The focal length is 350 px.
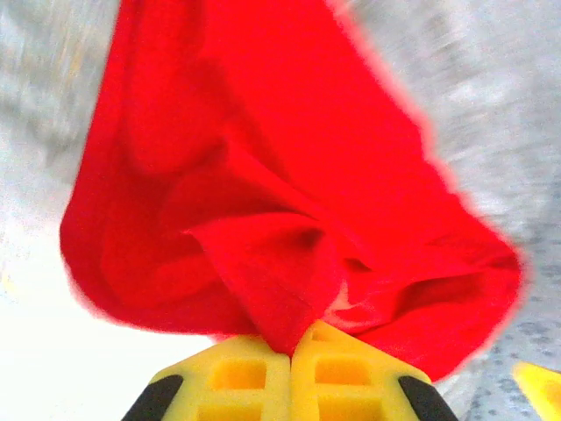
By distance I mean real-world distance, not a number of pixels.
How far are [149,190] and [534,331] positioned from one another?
735 millimetres

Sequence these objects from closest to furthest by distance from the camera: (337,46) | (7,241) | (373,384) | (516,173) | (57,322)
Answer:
1. (373,384)
2. (7,241)
3. (57,322)
4. (337,46)
5. (516,173)

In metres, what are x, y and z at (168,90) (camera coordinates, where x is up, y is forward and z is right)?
(0.075, 0.213, -0.072)

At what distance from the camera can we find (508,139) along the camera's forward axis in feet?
1.572

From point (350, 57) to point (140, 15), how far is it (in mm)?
154

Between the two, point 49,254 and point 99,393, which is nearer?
point 49,254

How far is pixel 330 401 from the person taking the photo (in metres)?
0.059

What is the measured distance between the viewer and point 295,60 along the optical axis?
245 millimetres

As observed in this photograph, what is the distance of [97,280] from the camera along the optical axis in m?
0.206

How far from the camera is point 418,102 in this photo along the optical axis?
352mm

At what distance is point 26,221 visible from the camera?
0.187 metres

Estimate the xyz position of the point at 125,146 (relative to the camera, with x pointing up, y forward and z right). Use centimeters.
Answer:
(3.9, 20.6, -9.6)

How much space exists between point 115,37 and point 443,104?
1.078 ft

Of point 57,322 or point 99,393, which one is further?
point 99,393

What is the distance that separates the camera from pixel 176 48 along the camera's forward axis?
209 mm

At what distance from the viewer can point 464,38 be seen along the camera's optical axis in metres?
0.372

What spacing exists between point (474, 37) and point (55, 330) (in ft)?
1.564
